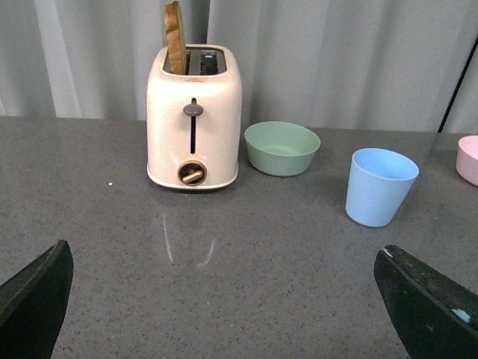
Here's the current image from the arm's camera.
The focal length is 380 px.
For the sage green bowl at <280, 147> and the cup at <374, 184>, which is farther from the camera?
(A) the cup
(B) the sage green bowl
B
Length of the cup at <374, 184> (longest side)?
(A) 2.2 inches
(B) 13.7 inches
(C) 4.1 inches
(D) 7.5 inches
C
